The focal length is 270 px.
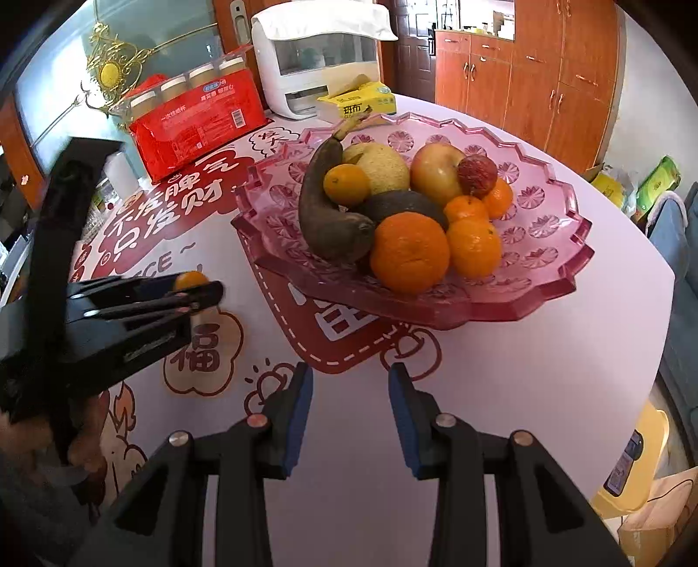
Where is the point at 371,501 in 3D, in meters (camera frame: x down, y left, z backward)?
(0.112, -0.012, -0.117)

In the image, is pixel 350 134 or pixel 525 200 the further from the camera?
pixel 350 134

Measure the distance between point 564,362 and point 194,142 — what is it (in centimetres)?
64.4

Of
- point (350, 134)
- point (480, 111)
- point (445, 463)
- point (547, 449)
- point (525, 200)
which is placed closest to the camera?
point (445, 463)

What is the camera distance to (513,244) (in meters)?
0.18

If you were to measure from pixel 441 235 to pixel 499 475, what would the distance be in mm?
117

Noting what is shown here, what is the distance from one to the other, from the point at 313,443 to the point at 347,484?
1.25 inches

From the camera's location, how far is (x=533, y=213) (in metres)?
0.18

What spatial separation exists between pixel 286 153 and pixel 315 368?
0.20 m

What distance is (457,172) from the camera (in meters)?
0.18

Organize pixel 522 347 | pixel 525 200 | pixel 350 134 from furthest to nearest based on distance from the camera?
1. pixel 350 134
2. pixel 525 200
3. pixel 522 347

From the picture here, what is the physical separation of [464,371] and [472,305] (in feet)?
0.23

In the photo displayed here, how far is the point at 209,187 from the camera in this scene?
33.9 centimetres

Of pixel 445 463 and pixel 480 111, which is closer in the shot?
pixel 445 463

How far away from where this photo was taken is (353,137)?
25.7 cm

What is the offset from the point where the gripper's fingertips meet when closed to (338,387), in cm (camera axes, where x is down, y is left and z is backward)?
(1.8, 0.8, -3.0)

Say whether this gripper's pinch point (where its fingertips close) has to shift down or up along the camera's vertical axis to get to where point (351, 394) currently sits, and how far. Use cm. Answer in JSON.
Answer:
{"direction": "down", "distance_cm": 2.1}

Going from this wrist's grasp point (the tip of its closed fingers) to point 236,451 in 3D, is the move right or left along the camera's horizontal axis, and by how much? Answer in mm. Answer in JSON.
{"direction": "left", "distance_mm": 34}

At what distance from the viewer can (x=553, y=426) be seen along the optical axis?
0.402ft

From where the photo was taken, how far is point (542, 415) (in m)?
0.13

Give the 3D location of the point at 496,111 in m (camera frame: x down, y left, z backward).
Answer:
(-1.313, -1.019, -1.301)

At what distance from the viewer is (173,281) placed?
177mm

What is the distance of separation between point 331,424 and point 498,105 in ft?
6.77

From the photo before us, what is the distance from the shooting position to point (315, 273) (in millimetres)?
130

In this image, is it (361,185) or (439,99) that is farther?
(439,99)

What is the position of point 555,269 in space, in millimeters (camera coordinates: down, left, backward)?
(-18, -120, -121)

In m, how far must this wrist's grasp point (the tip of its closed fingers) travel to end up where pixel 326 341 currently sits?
0.05
